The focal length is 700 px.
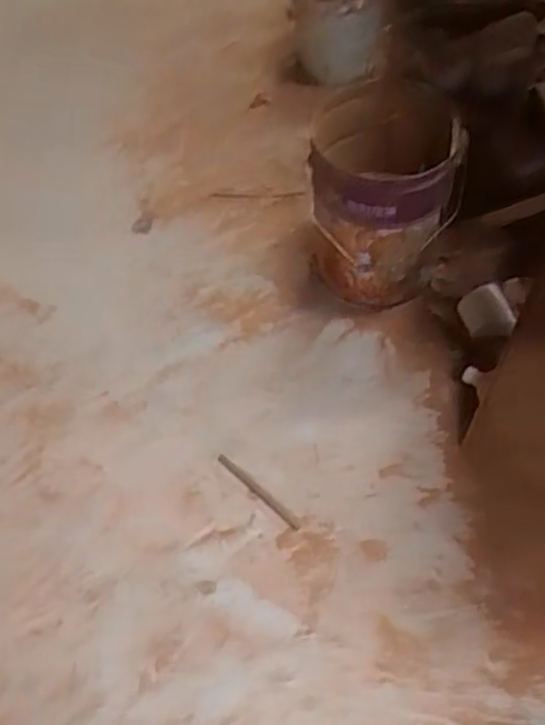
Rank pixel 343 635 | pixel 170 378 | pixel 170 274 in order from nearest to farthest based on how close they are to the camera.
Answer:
1. pixel 343 635
2. pixel 170 378
3. pixel 170 274

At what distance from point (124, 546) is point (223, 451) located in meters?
0.256

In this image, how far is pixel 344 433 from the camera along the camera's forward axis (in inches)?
54.76

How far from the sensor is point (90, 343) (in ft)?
5.095

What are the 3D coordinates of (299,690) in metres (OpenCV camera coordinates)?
(0.045, 0.543, 1.136)

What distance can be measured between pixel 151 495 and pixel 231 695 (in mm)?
393

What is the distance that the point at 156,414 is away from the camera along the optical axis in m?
1.410

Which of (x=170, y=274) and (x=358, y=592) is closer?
(x=358, y=592)

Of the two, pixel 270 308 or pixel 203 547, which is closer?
pixel 203 547

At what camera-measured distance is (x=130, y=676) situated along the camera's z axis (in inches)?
45.84

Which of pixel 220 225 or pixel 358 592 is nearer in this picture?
pixel 358 592

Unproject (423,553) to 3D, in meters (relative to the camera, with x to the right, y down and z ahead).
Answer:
(0.271, 0.345, 1.245)

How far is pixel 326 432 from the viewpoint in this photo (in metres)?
1.390

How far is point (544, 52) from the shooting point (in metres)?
1.944

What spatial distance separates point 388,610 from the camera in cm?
120.1

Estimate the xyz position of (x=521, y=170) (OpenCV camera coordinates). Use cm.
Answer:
(56.8, -43.7, 161.0)

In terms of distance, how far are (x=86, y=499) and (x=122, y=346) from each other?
14.01 inches

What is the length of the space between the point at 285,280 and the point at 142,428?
0.479 metres

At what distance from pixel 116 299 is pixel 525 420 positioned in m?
0.972

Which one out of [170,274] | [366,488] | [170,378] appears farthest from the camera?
[170,274]

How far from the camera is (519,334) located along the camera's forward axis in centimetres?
129.3

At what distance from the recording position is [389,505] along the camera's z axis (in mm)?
1299

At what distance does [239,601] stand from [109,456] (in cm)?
40.0
